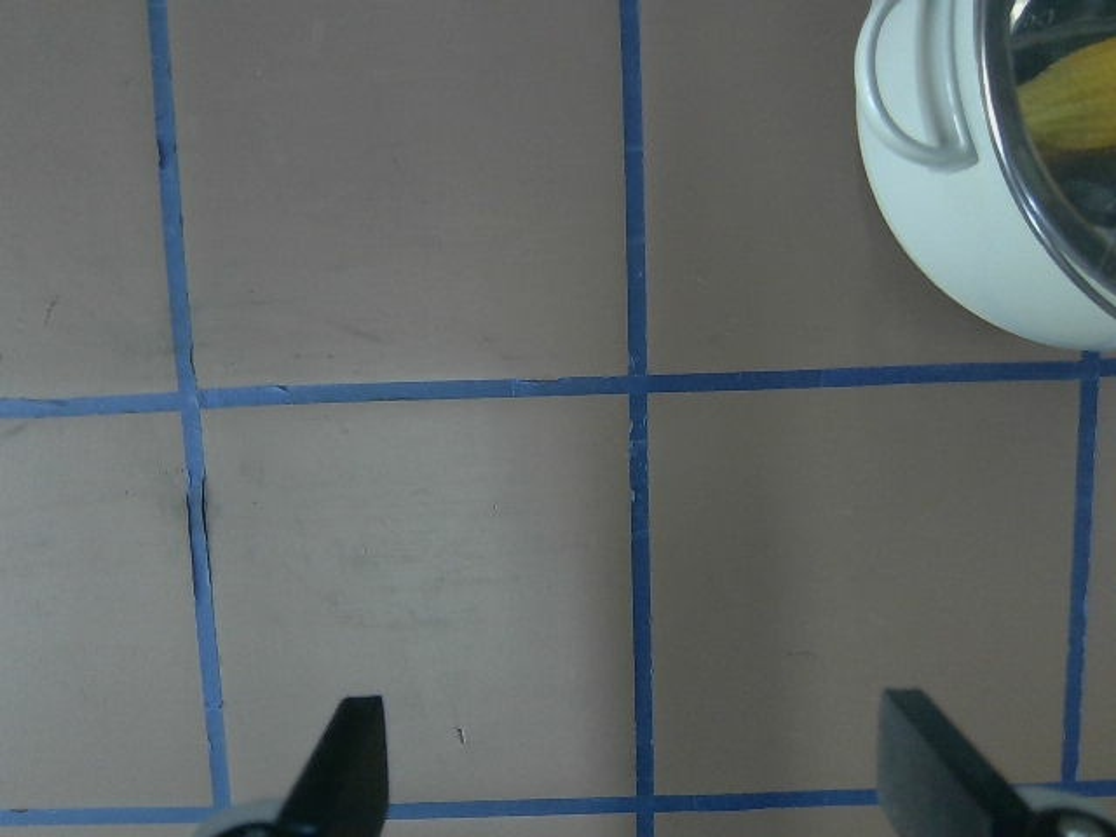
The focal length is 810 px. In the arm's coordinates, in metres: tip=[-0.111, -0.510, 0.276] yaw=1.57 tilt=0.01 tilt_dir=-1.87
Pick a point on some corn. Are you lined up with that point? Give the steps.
Corn: at (1068, 103)
Where the gripper would land: (593, 475)
Error right in the picture ≈ 0.194 m
Error up in the picture ≈ 0.167 m
Picture right, in the arm's axes = (cos(yaw), sin(yaw)) = (cos(1.57), sin(1.57)) = (0.001, 1.000)
Picture up, in the arm's axes = (-sin(yaw), cos(yaw)) = (-1.000, 0.001)
Move = error right × picture right + error up × picture up = 0.194 × (0.001, 1.000) + 0.167 × (-1.000, 0.001) = (-0.167, 0.194) m
Goal = tip + move = (-0.111, -0.510) + (-0.167, 0.194) = (-0.278, -0.316) m
Distance to move = √((-0.167)² + 0.194²) = 0.256 m
Lined up (within 0.02 m)? 0.256 ≥ 0.02, so no
